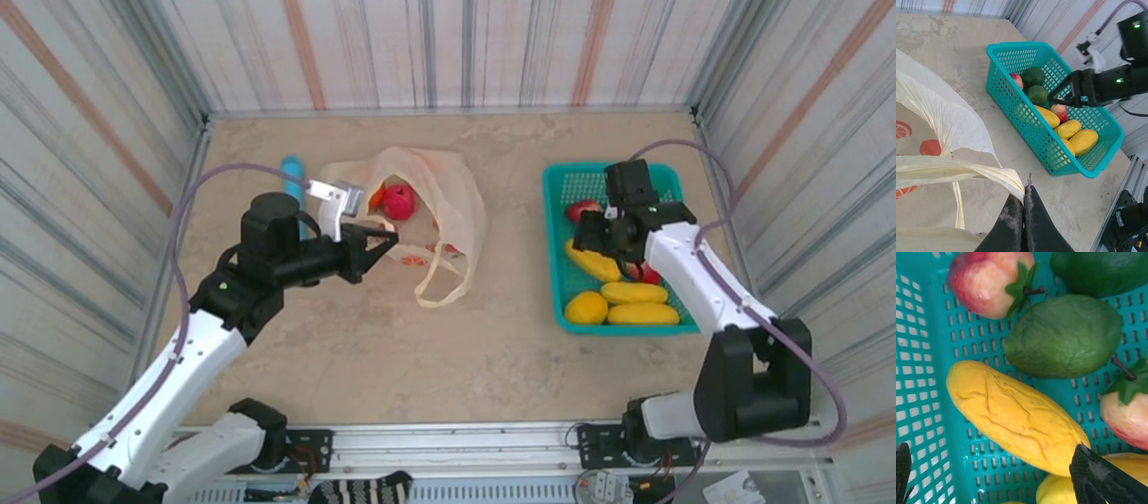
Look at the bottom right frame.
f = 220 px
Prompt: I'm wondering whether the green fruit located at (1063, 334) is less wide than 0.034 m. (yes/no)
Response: no

